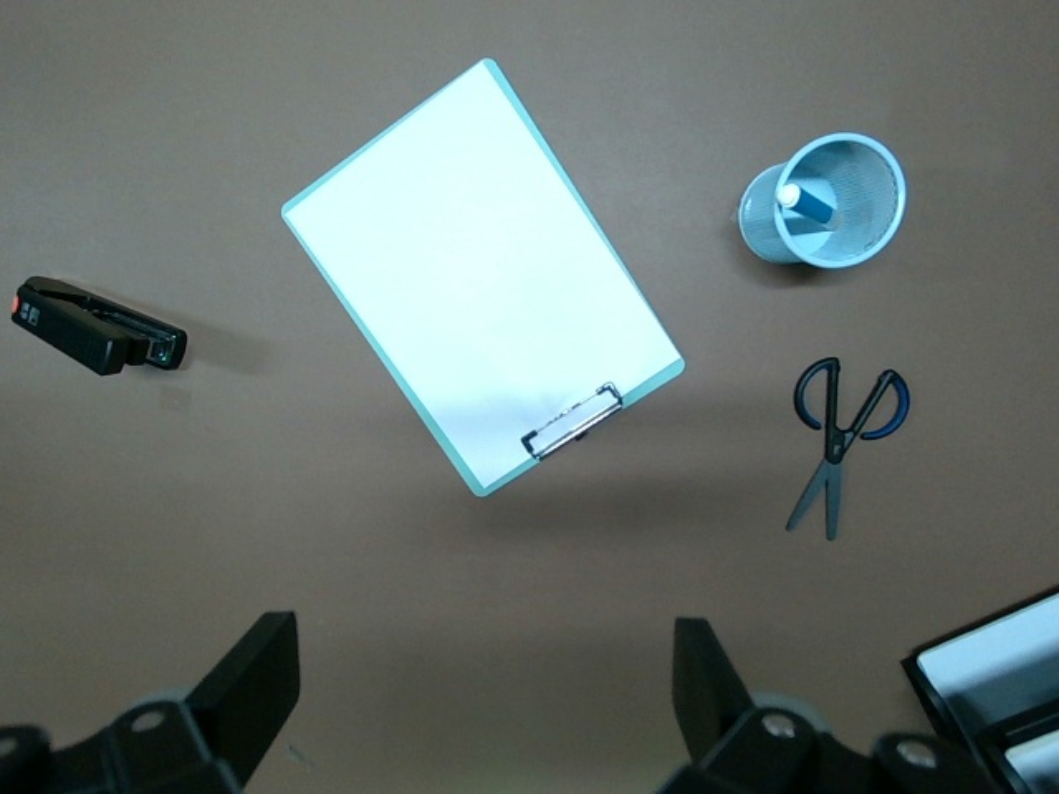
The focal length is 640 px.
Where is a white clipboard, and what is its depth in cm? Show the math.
Location: (454, 239)
Endpoints: (383, 131), (578, 437)
Size in the image = √((578 − 383)² + (437 − 131)²) = 363 px
Actual size ≈ 30.8 cm
Depth = focal length × actual size ÷ size in the image = 640 × 30.8 ÷ 363 = 54.3 cm
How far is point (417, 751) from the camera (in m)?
0.626
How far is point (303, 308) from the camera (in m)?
0.565
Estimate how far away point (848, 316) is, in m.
0.542
